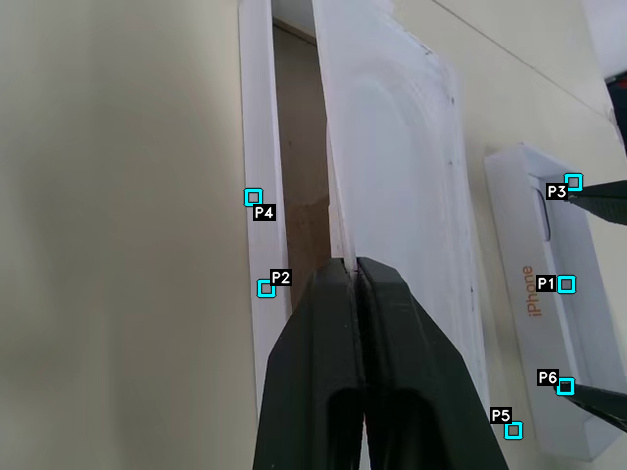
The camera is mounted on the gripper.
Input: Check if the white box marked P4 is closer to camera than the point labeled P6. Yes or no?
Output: Yes
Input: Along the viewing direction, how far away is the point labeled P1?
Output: ~29.0 centimetres
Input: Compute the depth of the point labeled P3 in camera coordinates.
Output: ~29.4 centimetres
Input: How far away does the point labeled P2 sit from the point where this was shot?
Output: ~12.4 centimetres
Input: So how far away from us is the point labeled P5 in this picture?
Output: ~21.3 centimetres
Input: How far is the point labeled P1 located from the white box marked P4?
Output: ~26.8 centimetres
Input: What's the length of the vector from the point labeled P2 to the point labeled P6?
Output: ~13.0 centimetres
